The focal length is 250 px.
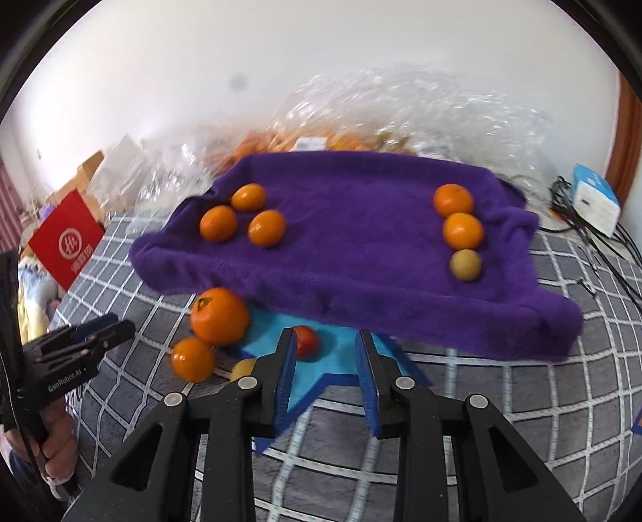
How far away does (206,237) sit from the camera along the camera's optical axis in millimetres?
226

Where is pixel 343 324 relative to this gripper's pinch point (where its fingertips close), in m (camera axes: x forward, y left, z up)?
(0.034, -0.011, 0.002)

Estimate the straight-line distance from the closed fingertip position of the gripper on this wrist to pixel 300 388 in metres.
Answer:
0.04

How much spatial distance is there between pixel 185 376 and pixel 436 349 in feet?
0.55

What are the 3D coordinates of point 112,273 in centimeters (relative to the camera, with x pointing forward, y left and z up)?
(24.2, 28.7, 0.1)

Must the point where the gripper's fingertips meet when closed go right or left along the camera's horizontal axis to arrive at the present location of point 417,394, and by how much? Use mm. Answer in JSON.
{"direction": "right", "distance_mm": 29}

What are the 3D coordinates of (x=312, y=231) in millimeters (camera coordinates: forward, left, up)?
(229, 12, 39)

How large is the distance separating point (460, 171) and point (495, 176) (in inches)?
1.74

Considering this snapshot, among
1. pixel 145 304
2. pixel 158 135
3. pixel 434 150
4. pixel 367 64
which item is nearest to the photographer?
pixel 145 304

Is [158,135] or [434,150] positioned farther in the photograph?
[158,135]

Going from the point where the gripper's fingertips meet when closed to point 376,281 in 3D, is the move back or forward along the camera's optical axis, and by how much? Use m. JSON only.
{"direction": "forward", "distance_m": 0.053}

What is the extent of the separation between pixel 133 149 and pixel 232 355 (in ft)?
1.86

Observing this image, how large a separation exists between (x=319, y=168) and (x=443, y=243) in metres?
0.18

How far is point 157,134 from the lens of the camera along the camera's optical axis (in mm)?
481

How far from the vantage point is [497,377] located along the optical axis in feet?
0.40

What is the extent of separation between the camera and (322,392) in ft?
0.45

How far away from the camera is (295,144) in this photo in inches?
13.61

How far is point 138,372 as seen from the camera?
150 mm

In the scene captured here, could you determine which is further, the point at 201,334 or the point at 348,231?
the point at 348,231

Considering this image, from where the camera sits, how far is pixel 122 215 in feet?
1.04

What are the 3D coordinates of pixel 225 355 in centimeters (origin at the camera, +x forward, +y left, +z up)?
(15.9, 7.1, -5.8)

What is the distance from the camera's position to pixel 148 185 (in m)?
0.32

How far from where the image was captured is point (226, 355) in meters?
0.16

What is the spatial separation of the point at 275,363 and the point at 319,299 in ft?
0.23

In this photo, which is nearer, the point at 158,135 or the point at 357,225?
the point at 357,225

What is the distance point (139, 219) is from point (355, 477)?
0.41 metres

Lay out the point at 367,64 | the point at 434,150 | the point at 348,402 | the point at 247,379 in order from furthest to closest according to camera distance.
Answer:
the point at 367,64 → the point at 434,150 → the point at 348,402 → the point at 247,379
